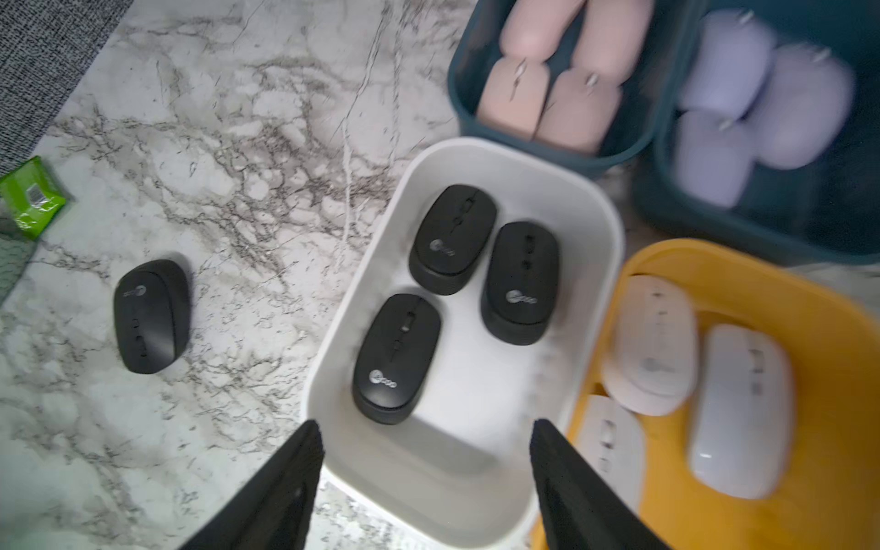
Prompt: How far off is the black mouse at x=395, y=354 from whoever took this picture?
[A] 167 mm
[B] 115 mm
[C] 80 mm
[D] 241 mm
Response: [D]

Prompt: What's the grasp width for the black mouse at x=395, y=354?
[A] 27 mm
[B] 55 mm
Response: [B]

